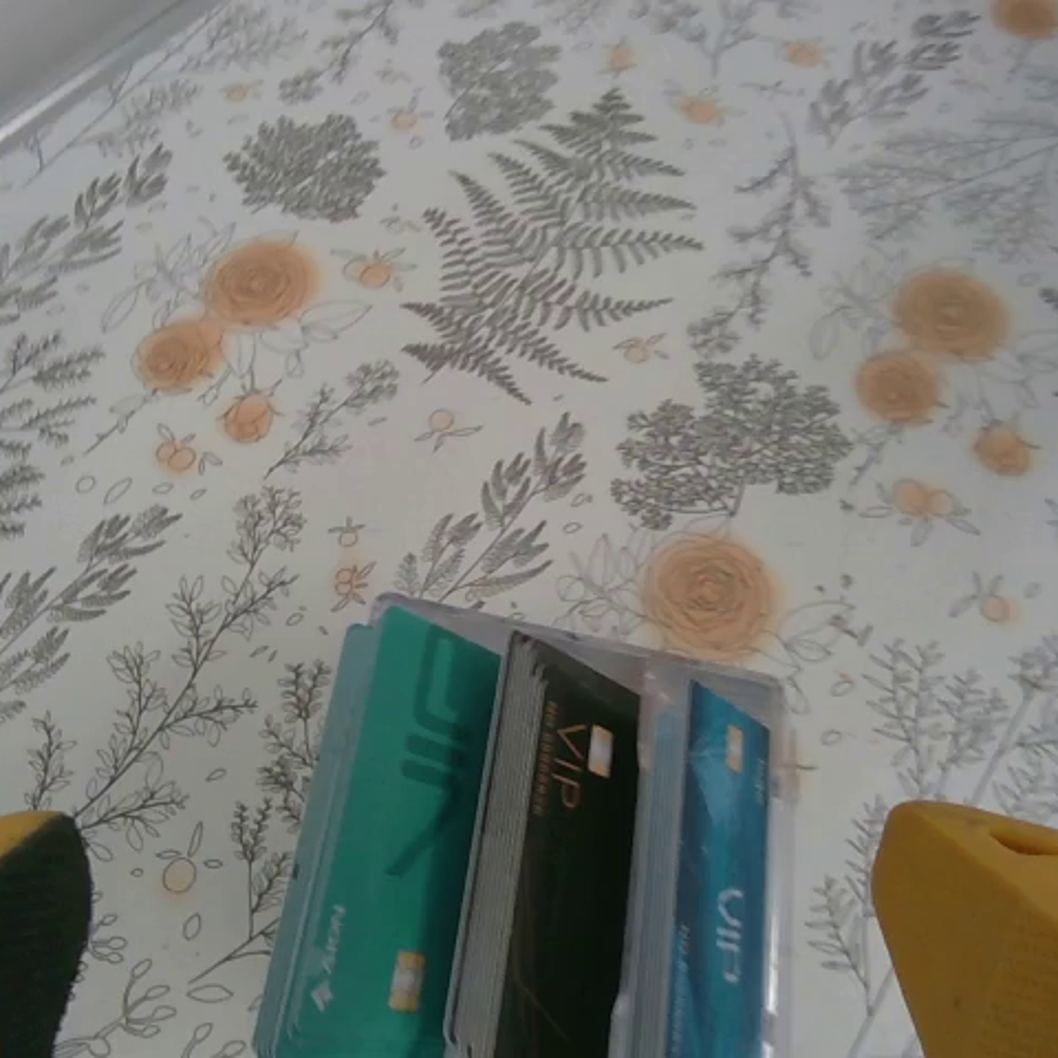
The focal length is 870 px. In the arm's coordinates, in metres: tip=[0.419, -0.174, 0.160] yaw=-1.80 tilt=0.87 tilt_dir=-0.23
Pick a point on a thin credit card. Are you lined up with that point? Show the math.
Thin credit card: pixel (721, 882)
Going straight down, the gripper lands at: (480, 884)
Offset right in the picture ≈ 0.056 m
Offset up in the picture ≈ 0.001 m
Picture right, in the arm's axes = (cos(yaw), sin(yaw)) = (cos(-1.80), sin(-1.80)) = (-0.227, -0.974)
Picture up, in the arm's axes = (-sin(yaw), cos(yaw)) = (0.974, -0.227)
Move = offset right * picture right + offset up * picture up = 0.056 * (-0.227, -0.974) + 0.001 * (0.974, -0.227) = (-0.012, -0.055) m
Goal = tip + move = (0.419, -0.174) + (-0.012, -0.055) = (0.407, -0.229) m
Length of the move = sqrt((-0.012)^2 + (-0.055)^2) = 0.056 m
Lined up (within 0.02 m)? 0.056 >= 0.02, so no
